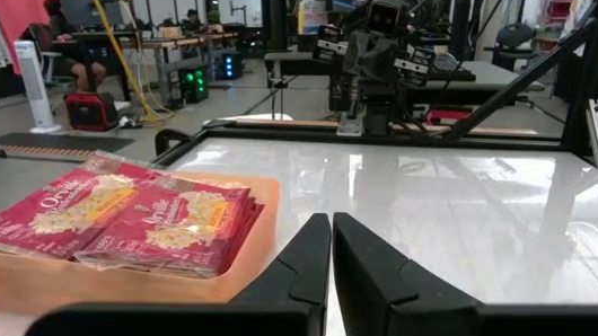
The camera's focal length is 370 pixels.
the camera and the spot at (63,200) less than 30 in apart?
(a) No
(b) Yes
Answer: (b) Yes
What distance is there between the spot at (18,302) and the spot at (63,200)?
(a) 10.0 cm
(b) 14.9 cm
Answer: (a) 10.0 cm
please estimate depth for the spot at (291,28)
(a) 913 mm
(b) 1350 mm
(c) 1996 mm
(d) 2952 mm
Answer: (b) 1350 mm
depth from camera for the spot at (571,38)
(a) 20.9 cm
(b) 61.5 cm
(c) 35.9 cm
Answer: (b) 61.5 cm
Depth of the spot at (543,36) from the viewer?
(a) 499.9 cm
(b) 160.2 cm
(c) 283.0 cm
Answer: (a) 499.9 cm
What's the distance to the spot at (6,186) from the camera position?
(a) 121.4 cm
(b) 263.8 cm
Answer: (b) 263.8 cm
